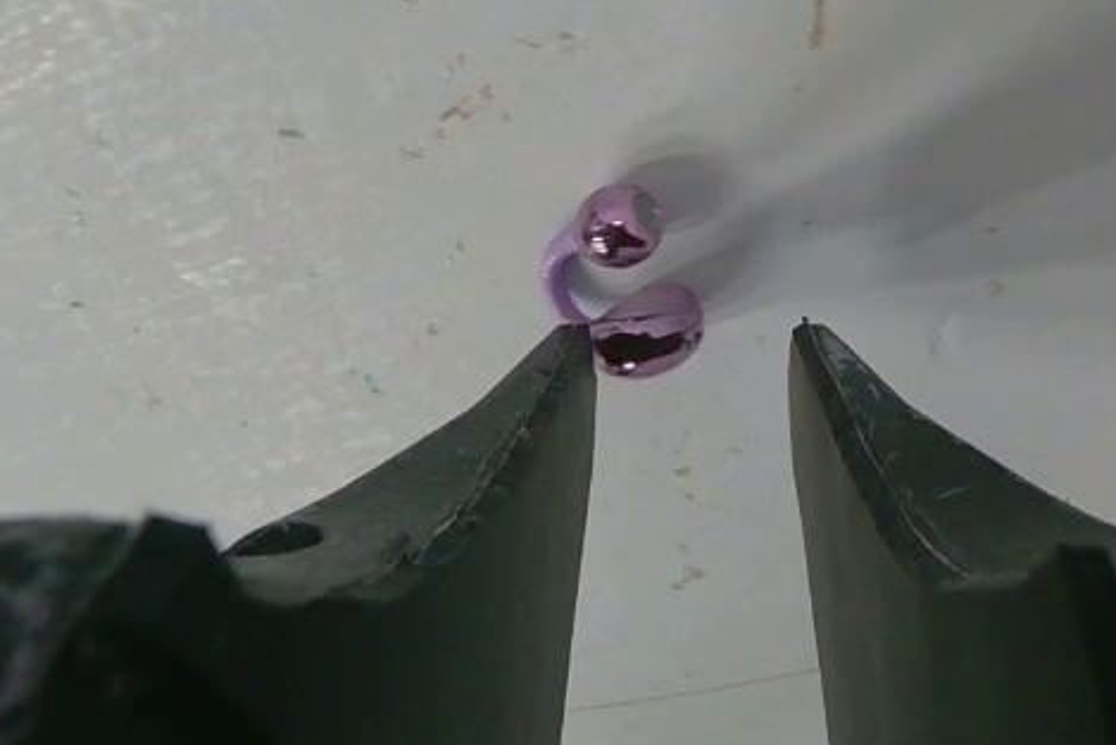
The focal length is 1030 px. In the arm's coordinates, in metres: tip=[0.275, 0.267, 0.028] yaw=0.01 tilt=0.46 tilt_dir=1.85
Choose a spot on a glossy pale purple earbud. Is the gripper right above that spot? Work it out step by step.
Glossy pale purple earbud: at (646, 329)
Going straight down, the gripper lands at: (703, 290)
Offset right in the picture ≈ -0.009 m
Offset up in the picture ≈ -0.006 m
Picture right, in the arm's axes = (cos(yaw), sin(yaw)) = (cos(0.01), sin(0.01)) = (1.000, 0.010)
Picture up, in the arm's axes = (-sin(yaw), cos(yaw)) = (-0.010, 1.000)
Move = offset right × picture right + offset up × picture up = -0.009 × (1.000, 0.010) + (-0.006) × (-0.010, 1.000) = (-0.009, -0.006) m
Goal = tip + move = (0.275, 0.267) + (-0.009, -0.006) = (0.266, 0.261) m
Length of the move = √((-0.009)² + (-0.006)²) = 0.011 m
Lined up (within 0.02 m)? 0.011 < 0.02, so yes
